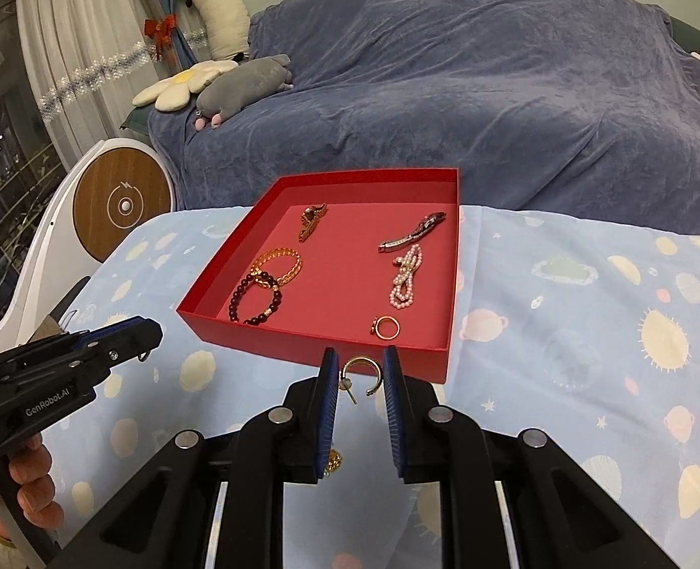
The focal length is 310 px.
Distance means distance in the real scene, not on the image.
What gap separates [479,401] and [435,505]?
8.0 centimetres

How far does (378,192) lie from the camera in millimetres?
382

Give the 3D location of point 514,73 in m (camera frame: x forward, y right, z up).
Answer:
(0.734, 0.531, 0.683)

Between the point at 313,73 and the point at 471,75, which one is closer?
the point at 471,75

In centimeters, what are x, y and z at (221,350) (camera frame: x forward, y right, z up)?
(28.2, -12.6, -6.5)

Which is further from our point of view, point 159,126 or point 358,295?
point 159,126

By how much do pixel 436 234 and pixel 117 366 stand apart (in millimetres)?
410

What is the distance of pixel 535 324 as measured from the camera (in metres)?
0.222

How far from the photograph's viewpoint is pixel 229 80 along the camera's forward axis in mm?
949

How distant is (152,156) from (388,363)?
4.202 ft

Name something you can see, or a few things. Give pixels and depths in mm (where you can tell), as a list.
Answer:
- gold hoop earring (362,375)
- table (611,351): 183 mm
- red box (268,339): 234 mm
- gold ring (388,327)

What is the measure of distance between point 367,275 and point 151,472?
0.269 m

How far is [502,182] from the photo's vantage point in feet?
2.225

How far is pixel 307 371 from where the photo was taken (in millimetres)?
248

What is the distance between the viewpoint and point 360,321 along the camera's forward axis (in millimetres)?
273

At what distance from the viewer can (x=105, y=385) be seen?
0.904 ft

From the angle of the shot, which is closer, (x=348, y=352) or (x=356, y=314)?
(x=348, y=352)

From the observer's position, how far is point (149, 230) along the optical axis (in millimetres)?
526
